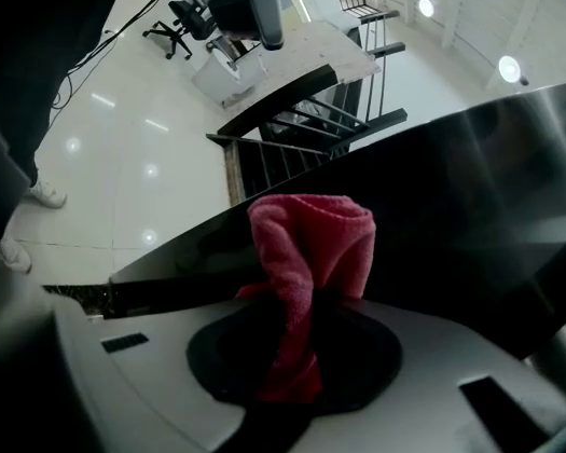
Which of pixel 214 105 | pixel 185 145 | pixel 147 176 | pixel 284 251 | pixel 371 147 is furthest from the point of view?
pixel 214 105

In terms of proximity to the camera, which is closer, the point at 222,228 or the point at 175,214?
the point at 222,228

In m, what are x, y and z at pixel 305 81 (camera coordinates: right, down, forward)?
(0.166, -1.194, 1.029)

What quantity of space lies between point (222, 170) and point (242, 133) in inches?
17.59

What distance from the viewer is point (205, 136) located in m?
1.342

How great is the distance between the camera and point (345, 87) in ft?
6.608

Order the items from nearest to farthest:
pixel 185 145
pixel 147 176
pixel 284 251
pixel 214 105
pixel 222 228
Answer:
pixel 284 251
pixel 222 228
pixel 147 176
pixel 185 145
pixel 214 105

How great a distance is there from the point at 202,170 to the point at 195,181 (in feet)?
0.450

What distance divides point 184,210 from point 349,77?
1839 millimetres

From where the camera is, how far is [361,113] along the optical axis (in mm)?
2004

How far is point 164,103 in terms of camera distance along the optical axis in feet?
3.248

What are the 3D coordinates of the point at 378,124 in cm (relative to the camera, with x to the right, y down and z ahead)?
(129.8, -137.5, 172.9)

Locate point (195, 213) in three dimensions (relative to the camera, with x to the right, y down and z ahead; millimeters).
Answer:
(-631, -87, 1108)

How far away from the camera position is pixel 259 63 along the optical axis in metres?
1.281

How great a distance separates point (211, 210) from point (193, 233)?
112.2 cm

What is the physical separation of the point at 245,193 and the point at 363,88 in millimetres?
2646

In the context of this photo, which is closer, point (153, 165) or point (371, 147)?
point (371, 147)

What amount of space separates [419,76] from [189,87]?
416.8cm

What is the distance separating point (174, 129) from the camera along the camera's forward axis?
106.0cm

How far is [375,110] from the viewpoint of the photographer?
186.7cm

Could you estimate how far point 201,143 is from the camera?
1.283m

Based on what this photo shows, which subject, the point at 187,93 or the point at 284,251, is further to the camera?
the point at 187,93

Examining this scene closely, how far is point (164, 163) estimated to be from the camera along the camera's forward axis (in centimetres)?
96.2
